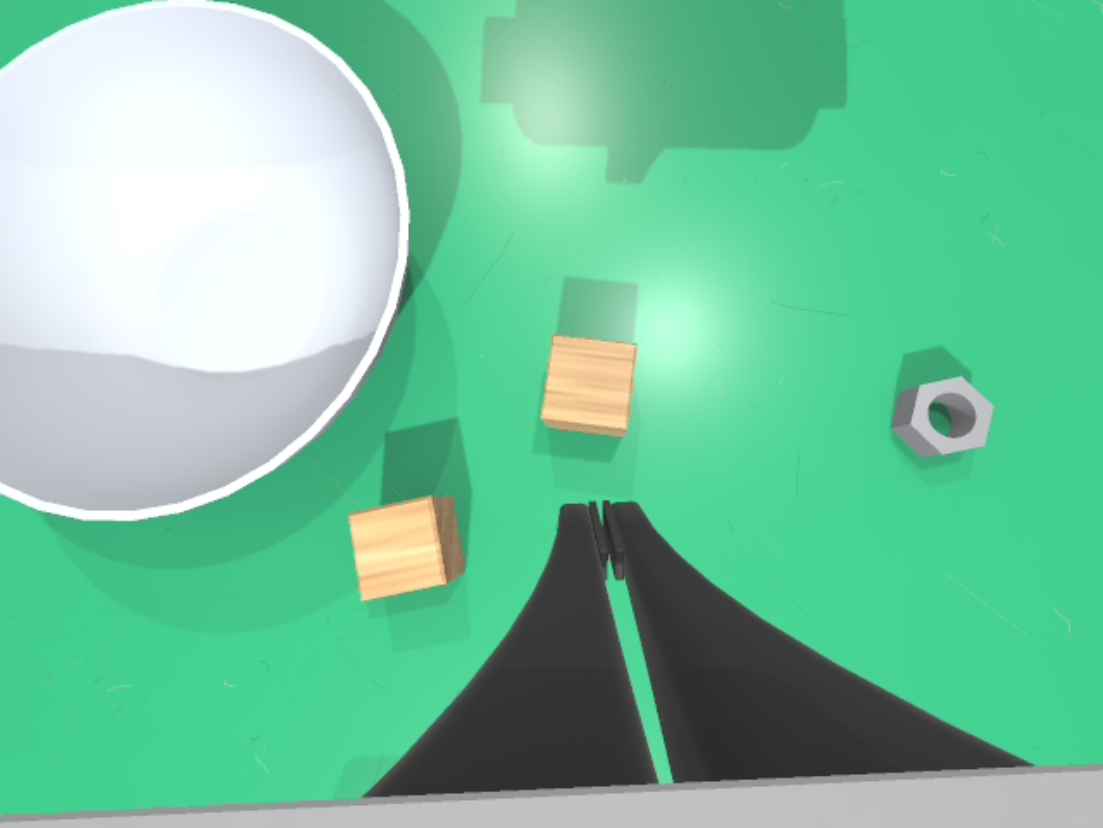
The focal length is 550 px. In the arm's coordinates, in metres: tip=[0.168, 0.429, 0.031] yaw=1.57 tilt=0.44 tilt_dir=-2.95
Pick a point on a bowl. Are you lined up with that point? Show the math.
Bowl: pixel (185, 256)
Where the gripper would land: (595, 500)
Gap right in the image ≈ -0.172 m
Gap up in the image ≈ 0.111 m
Image right, in the arm's axes = (cos(yaw), sin(yaw)) = (cos(1.57), sin(1.57)) = (0.001, 1.000)
Image up, in the arm's axes = (-sin(yaw), cos(yaw)) = (-1.000, 0.001)
Move = gap right × image right + gap up × image up = -0.172 × (0.001, 1.000) + 0.111 × (-1.000, 0.001) = (-0.111, -0.172) m
Target = tip + move = (0.168, 0.429) + (-0.111, -0.172) = (0.057, 0.257) m
Distance to move = √((-0.111)² + (-0.172)²) = 0.205 m
Lined up (within 0.02 m)? 0.205 ≥ 0.02, so no
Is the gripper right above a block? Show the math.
Block: pixel (588, 385)
Where the gripper would land: (595, 500)
Gap right in the image ≈ 0.000 m
Gap up in the image ≈ 0.040 m
Image right, in the arm's axes = (cos(yaw), sin(yaw)) = (cos(1.57), sin(1.57)) = (0.001, 1.000)
Image up, in the arm's axes = (-sin(yaw), cos(yaw)) = (-1.000, 0.001)
Move = gap right × image right + gap up × image up = 0.000 × (0.001, 1.000) + 0.040 × (-1.000, 0.001) = (-0.040, 0.000) m
Target = tip + move = (0.168, 0.429) + (-0.040, 0.000) = (0.128, 0.429) m
Distance to move = √((-0.040)² + 0.000²) = 0.040 m
Lined up (within 0.02 m)? 0.040 ≥ 0.02, so no
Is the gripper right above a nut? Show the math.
Nut: pixel (959, 407)
Where the gripper would land: (595, 500)
Gap right in the image ≈ 0.136 m
Gap up in the image ≈ 0.029 m
Image right, in the arm's axes = (cos(yaw), sin(yaw)) = (cos(1.57), sin(1.57)) = (0.001, 1.000)
Image up, in the arm's axes = (-sin(yaw), cos(yaw)) = (-1.000, 0.001)
Move = gap right × image right + gap up × image up = 0.136 × (0.001, 1.000) + 0.029 × (-1.000, 0.001) = (-0.029, 0.136) m
Target = tip + move = (0.168, 0.429) + (-0.029, 0.136) = (0.139, 0.565) m
Distance to move = √((-0.029)² + 0.136²) = 0.139 m
Lined up (within 0.02 m)? 0.139 ≥ 0.02, so no
